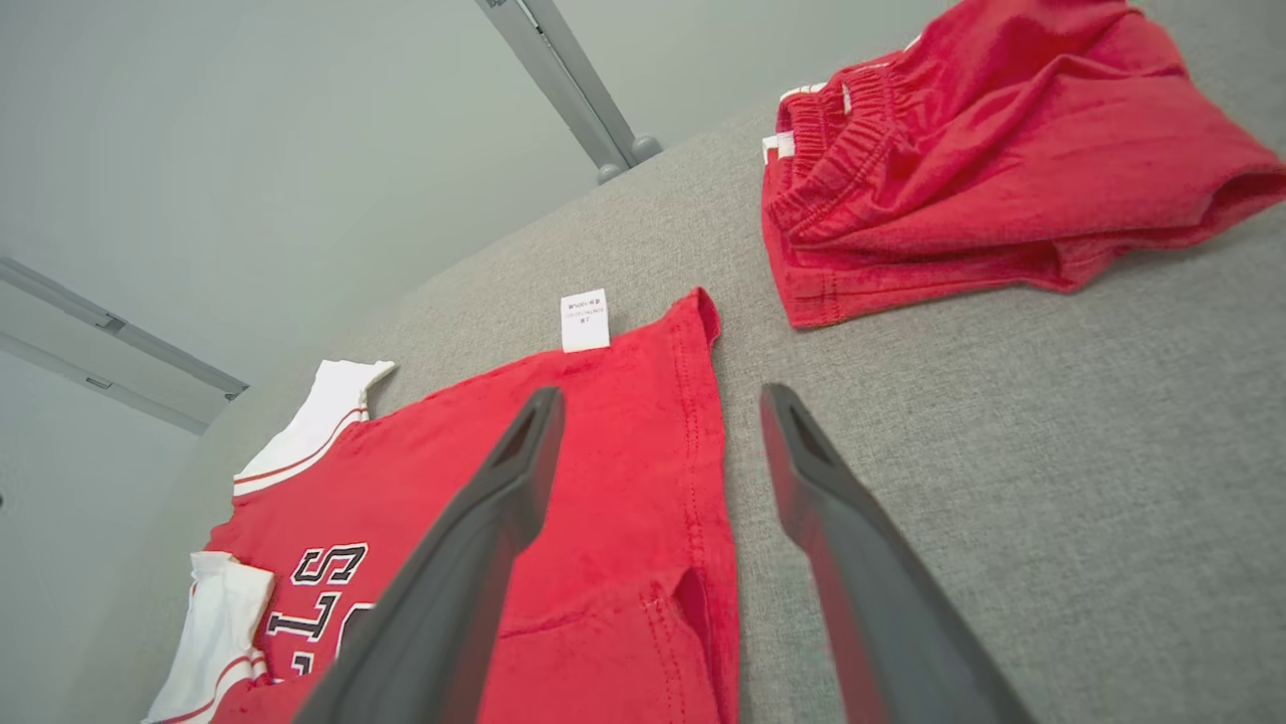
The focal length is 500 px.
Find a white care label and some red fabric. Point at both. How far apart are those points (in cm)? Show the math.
White care label: at (583, 308), depth ~ 25.7 cm
Red fabric: at (1033, 152), depth ~ 16.2 cm
Offset in the image plane ~ 16.7 cm
Depth offset = 25.7 - 16.2 = 9.5 cm
Straight-line distance = sqrt(offset in the image plane**2 + depth offset**2) = sqrt(16.7**2 + 9.5**2) = 19.2 cm
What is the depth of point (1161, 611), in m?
0.12
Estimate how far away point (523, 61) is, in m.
0.59
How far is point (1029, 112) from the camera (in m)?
0.17
